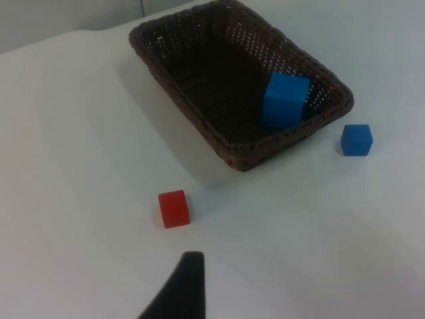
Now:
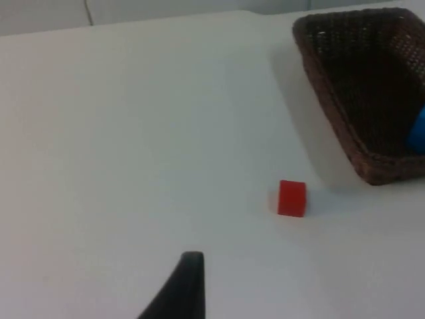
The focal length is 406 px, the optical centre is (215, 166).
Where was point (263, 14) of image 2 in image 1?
[99, 29]
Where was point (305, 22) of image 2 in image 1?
[141, 31]
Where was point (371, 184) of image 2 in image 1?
[242, 171]
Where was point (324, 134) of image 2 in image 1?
[189, 135]
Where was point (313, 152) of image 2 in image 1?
[183, 156]
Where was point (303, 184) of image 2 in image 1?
[181, 191]
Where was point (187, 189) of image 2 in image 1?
[64, 233]
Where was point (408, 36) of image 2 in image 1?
[239, 24]
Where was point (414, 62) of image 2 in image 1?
[251, 47]
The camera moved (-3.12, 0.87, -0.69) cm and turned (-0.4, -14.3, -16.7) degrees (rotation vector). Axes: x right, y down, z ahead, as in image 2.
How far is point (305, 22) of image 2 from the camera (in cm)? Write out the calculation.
Same point in image 1: (141, 31)
Lens distortion: small
Corrected for the turn = (141, 31) rotated by (0.4, 14.3, 16.7) degrees = (284, 27)
Shift in x = 284 − 305 = -21 px
Pixels from centre = 284 − 215 = 69 px
Depth = (focal length × move right − pixels from centre × move ahead) ÷ shift = (406 × (-3.12) − 69 × (-0.69)) ÷ (-21) = (-1266.72 − (-47.61)) ÷ (-21) = -1219.11 ÷ (-21) = 58.1 cm
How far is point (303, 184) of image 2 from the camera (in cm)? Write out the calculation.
Same point in image 1: (181, 191)
Lens distortion: small
Corrected for the turn = (181, 191) rotated by (0.4, 14.3, 16.7) degrees = (276, 192)
Shift in x = 276 − 303 = -27 px
Pixels from centre = 276 − 215 = 61 px
Depth = (focal length × move right − pixels from centre × move ahead) ÷ shift = (406 × (-3.12) − 61 × (-0.69)) ÷ (-27) = (-1266.72 − (-42.09)) ÷ (-27) = -1224.63 ÷ (-27) = 45.4 cm
